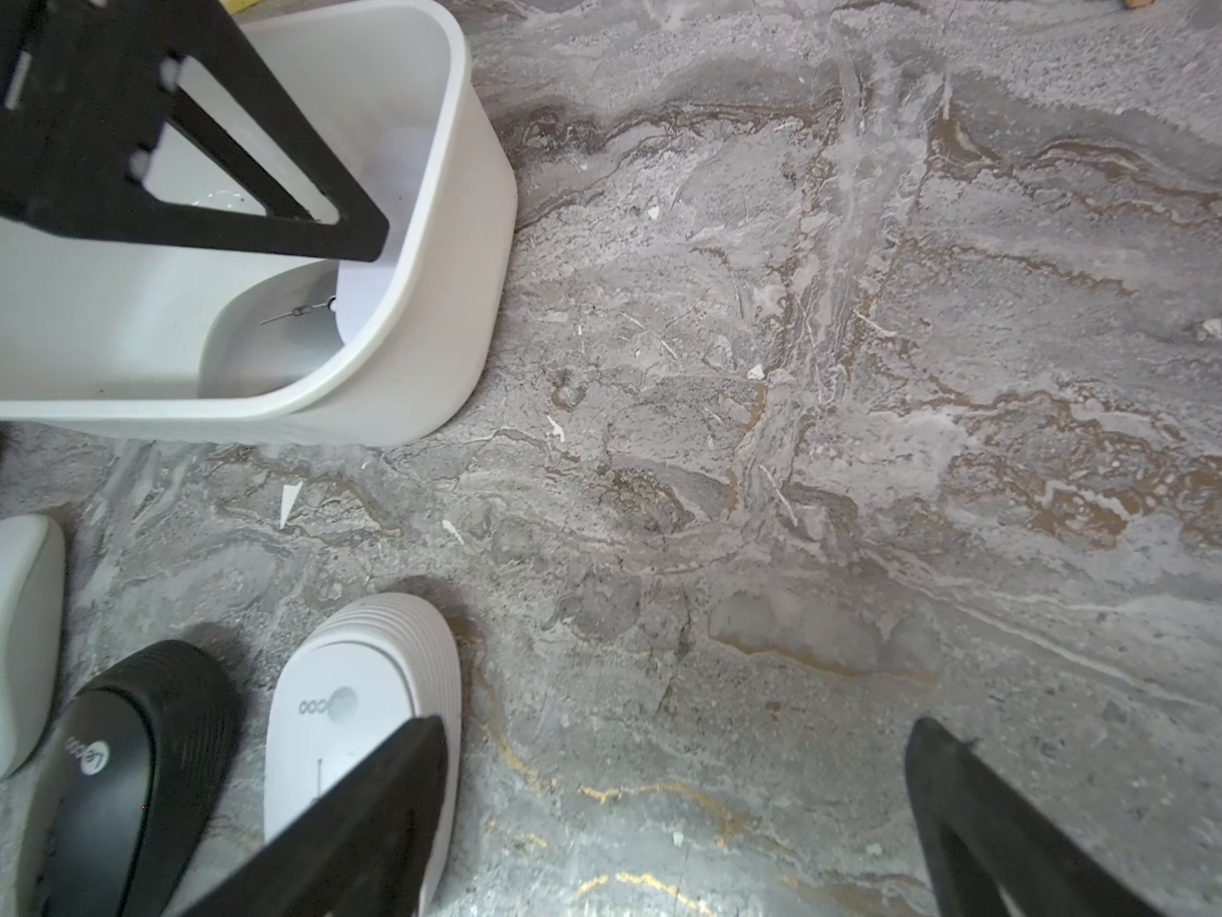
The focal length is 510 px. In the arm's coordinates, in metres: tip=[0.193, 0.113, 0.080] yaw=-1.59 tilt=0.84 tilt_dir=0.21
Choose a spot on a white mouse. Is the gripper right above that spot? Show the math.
White mouse: at (370, 673)
Going straight down, the gripper lands at: (733, 705)
Gap right in the picture ≈ -0.108 m
Gap up in the picture ≈ 0.008 m
Picture right, in the arm's axes = (cos(yaw), sin(yaw)) = (cos(-1.59), sin(-1.59)) = (-0.019, -1.000)
Picture up, in the arm's axes = (-sin(yaw), cos(yaw)) = (1.000, -0.019)
Move = gap right · picture right + gap up · picture up = -0.108 · (-0.019, -1.000) + 0.008 · (1.000, -0.019) = (0.010, 0.108) m
New position = tip + move = (0.193, 0.113) + (0.010, 0.108) = (0.203, 0.221) m
Distance to move = √(0.010² + 0.108²) = 0.108 m
Lined up (within 0.02 m)? 0.108 ≥ 0.02, so no
